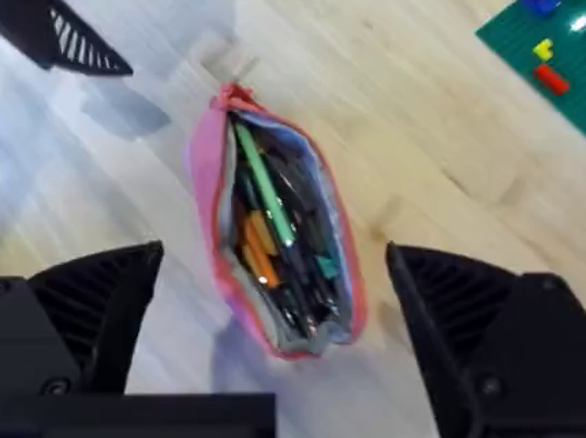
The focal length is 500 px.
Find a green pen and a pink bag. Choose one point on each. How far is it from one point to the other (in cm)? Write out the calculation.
Green pen: pixel (246, 142), depth: about 39.2 cm
Pink bag: pixel (213, 145), depth: about 37.7 cm
Difference in the image plane: about 2.4 cm
Depth difference = 39.2 - 37.7 = 1.5 cm
Total distance = sqrt(difference in the image plane^2 + depth difference^2) = sqrt(2.4^2 + 1.5^2) = 2.8 cm
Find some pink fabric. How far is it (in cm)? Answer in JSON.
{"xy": [234, 98], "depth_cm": 37.8}
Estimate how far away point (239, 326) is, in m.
0.424
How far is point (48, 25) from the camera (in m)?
0.332
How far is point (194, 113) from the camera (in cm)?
47.4
